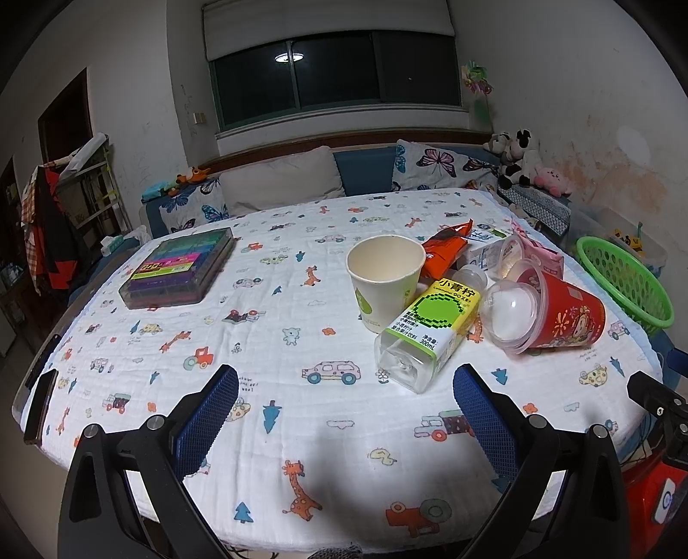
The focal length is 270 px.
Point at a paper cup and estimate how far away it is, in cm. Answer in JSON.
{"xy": [383, 266], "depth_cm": 27.3}
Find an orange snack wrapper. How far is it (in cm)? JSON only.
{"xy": [443, 247], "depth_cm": 28.3}
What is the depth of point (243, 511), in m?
0.138
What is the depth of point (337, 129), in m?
1.739
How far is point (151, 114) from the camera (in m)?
1.044
